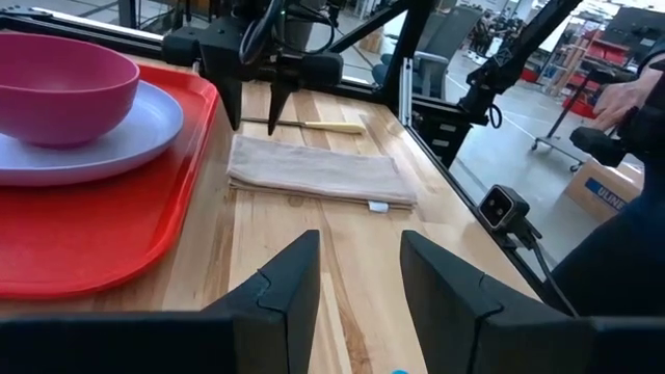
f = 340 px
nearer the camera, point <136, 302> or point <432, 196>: point <136, 302>
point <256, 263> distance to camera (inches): 11.6
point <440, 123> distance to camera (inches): 32.2
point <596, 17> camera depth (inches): 154.8
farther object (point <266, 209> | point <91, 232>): point <266, 209>
